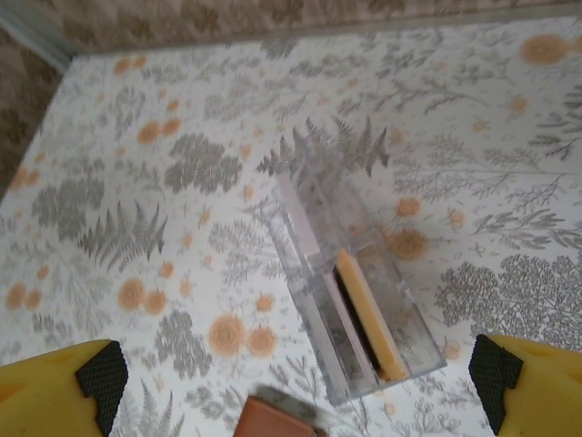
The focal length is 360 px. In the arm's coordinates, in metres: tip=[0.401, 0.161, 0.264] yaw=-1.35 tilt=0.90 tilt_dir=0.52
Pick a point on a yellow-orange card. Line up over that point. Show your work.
Yellow-orange card: at (369, 318)
Spot straight below the gripper: (383, 362)
Gap right in the image ≈ -0.006 m
Gap up in the image ≈ 0.028 m
Image right, in the arm's axes = (cos(yaw), sin(yaw)) = (cos(-1.35), sin(-1.35)) = (0.219, -0.976)
Image up, in the arm's axes = (-sin(yaw), cos(yaw)) = (0.976, 0.219)
Move = gap right · image right + gap up · image up = -0.006 · (0.219, -0.976) + 0.028 · (0.976, 0.219) = (0.026, 0.012) m
Goal = tip + move = (0.401, 0.161) + (0.026, 0.012) = (0.427, 0.173) m
Length of the move = √(0.026² + 0.012²) = 0.029 m
Lined up before moving (within 0.02 m)? 0.029 ≥ 0.02, so no
